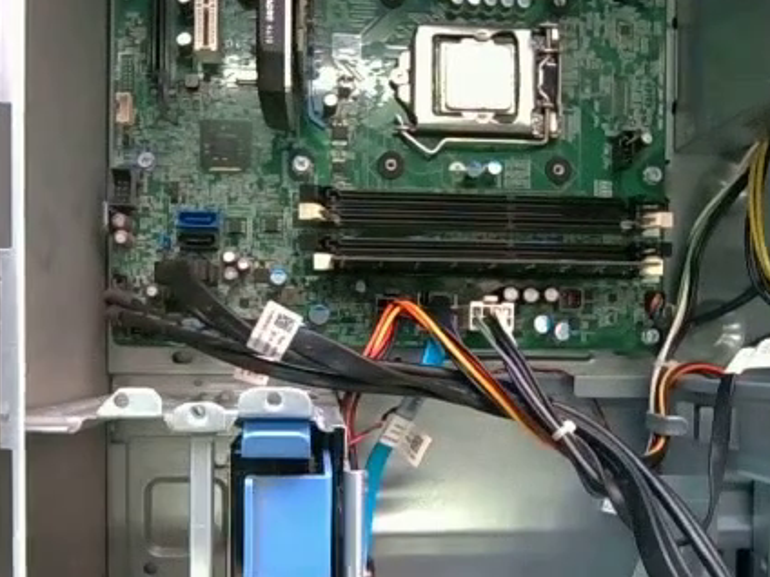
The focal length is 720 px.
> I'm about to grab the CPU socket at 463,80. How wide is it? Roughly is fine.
6 centimeters
